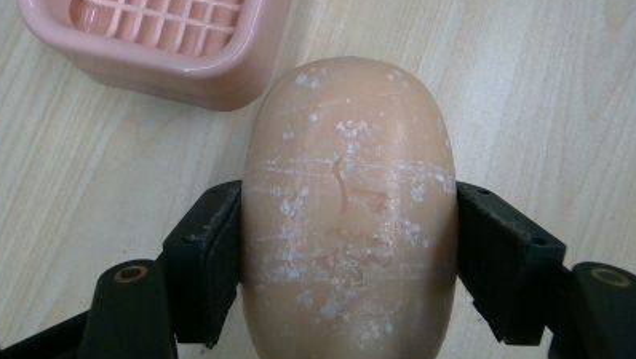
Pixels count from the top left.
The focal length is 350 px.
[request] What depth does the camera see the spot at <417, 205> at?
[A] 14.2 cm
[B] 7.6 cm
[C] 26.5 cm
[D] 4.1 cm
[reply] B
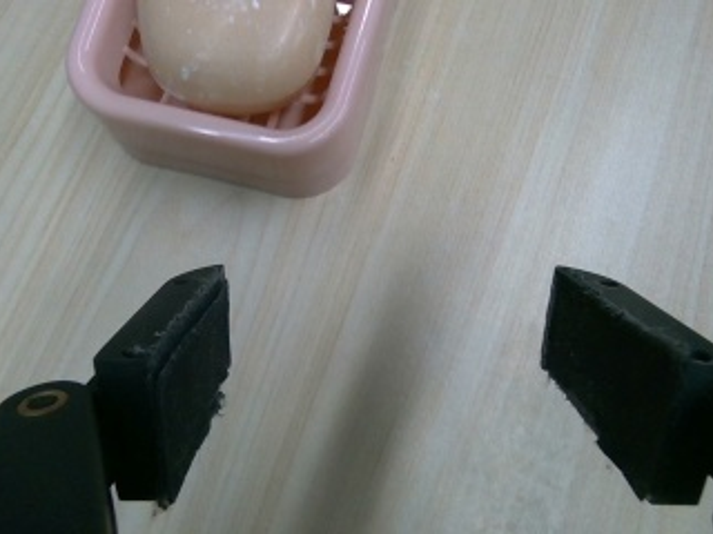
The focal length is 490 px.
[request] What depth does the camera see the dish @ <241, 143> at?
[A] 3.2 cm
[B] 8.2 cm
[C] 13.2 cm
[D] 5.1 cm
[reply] C
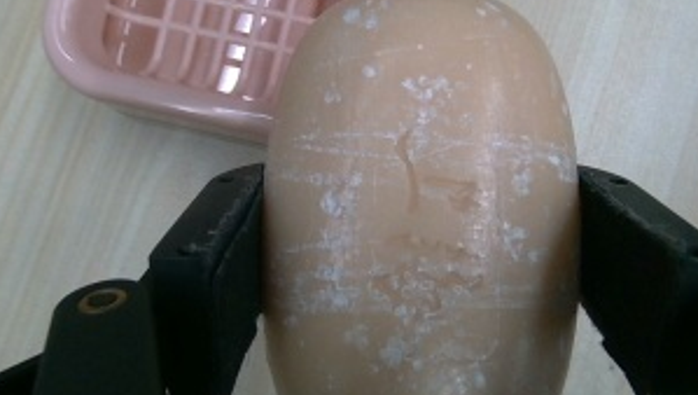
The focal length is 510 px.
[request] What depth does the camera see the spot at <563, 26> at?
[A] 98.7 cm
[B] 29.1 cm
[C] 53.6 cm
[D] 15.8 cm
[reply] D
